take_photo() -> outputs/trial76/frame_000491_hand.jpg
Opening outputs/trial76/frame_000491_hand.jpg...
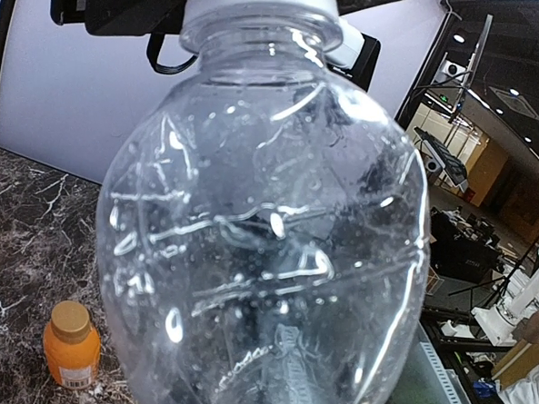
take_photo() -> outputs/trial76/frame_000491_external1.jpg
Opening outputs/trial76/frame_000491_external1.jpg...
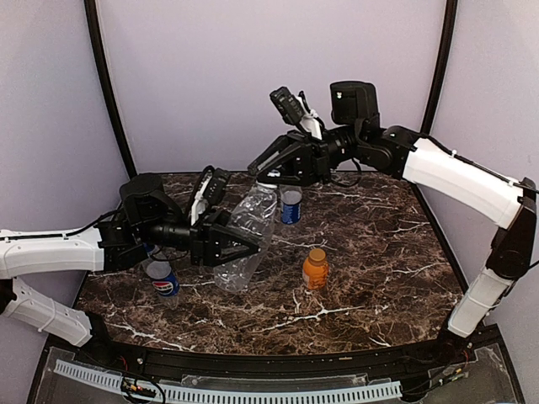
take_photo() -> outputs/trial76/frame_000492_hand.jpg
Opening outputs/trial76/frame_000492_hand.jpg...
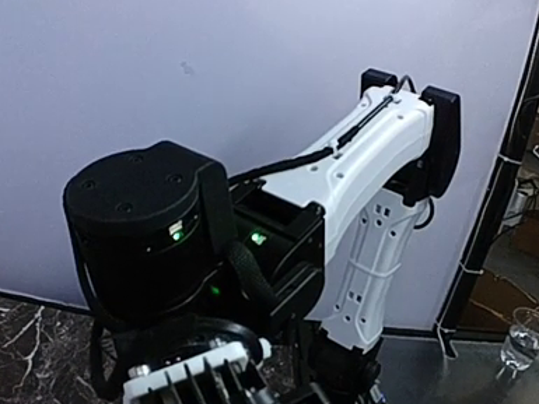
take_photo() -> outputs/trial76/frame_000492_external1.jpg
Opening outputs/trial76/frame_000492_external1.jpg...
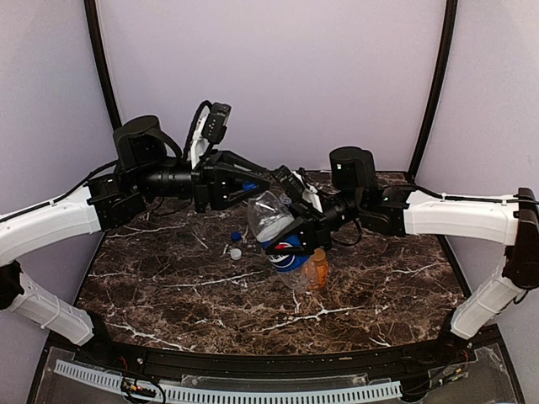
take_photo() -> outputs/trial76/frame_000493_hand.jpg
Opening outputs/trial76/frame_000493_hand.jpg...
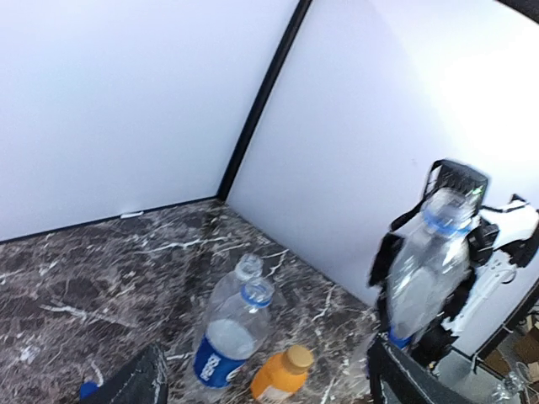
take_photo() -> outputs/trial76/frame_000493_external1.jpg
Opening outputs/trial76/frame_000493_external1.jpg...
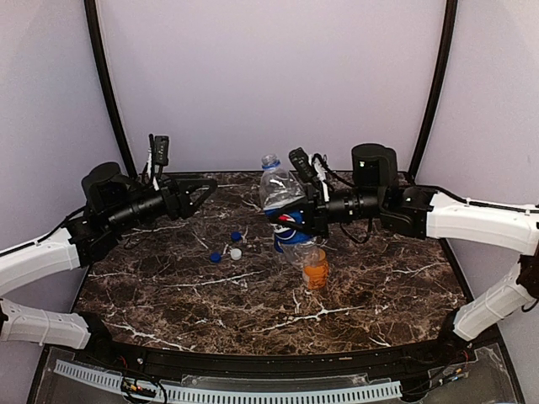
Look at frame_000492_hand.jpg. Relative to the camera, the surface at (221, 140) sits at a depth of twenty-eight inches.
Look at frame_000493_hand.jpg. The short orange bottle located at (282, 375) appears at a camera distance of thirteen inches.
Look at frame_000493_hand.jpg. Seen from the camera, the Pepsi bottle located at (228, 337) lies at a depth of eleven inches.
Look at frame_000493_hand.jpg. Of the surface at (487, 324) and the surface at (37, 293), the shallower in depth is the surface at (37, 293).
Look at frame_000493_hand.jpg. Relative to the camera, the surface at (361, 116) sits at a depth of thirty inches.
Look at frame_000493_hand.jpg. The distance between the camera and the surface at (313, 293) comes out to twenty-seven inches.
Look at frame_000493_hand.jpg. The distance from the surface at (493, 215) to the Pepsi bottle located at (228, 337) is sixteen inches.
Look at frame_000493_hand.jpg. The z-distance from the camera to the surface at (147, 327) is seventeen inches.
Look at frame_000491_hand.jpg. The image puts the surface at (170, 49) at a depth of twenty-three inches.
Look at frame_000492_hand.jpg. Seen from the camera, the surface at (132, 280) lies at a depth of seven inches.
